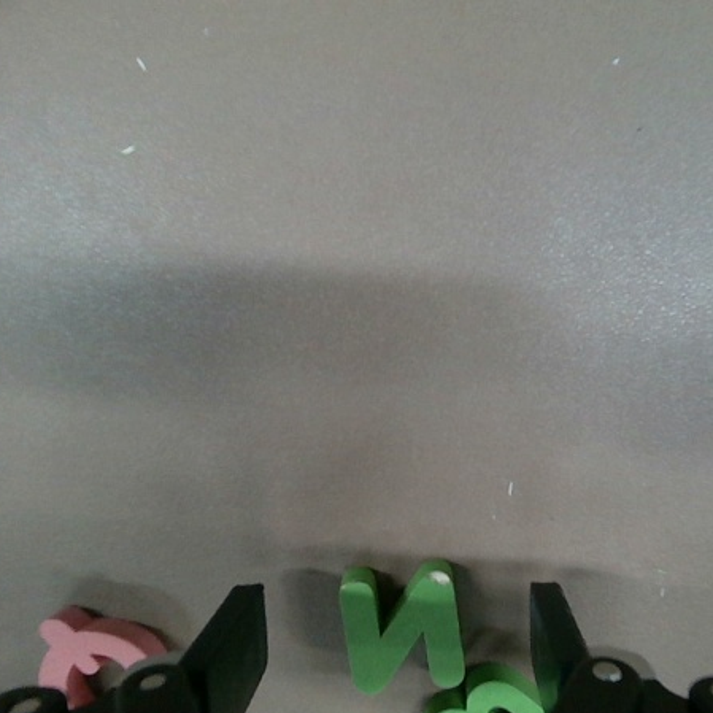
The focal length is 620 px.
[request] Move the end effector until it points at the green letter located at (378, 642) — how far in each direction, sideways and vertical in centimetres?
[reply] left: 0.4 cm, down: 0.5 cm
